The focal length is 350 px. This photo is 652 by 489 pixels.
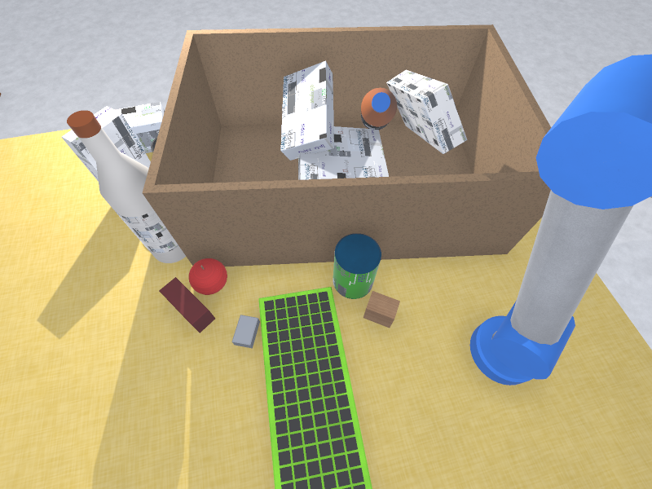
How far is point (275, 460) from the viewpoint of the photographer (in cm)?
48.3

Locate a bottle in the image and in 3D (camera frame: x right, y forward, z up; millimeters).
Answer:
(378, 108), at (87, 570, 223)

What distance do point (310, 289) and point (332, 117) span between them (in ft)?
1.086

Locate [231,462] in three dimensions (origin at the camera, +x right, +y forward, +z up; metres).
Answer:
(-0.135, 0.493, -0.310)

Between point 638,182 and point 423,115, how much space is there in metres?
0.323

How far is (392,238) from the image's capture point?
1.961ft

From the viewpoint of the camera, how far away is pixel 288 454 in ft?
1.589

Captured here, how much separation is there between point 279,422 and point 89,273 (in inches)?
17.58

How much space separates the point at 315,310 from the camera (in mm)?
592

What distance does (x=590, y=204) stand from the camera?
268 mm

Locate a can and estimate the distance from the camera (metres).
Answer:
[355,265], 0.533 metres

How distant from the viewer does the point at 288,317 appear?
58.9 cm

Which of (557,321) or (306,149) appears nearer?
(557,321)

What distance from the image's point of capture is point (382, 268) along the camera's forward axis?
0.654 m

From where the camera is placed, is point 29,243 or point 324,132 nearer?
point 324,132

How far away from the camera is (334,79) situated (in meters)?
0.756

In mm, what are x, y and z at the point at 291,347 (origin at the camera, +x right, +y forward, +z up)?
(-56, 563, -168)

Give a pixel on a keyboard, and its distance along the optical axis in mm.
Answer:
(310, 394), 527 mm

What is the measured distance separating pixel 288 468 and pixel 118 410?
0.899ft

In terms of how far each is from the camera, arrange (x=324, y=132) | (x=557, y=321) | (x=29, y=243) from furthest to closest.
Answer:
(x=29, y=243)
(x=324, y=132)
(x=557, y=321)
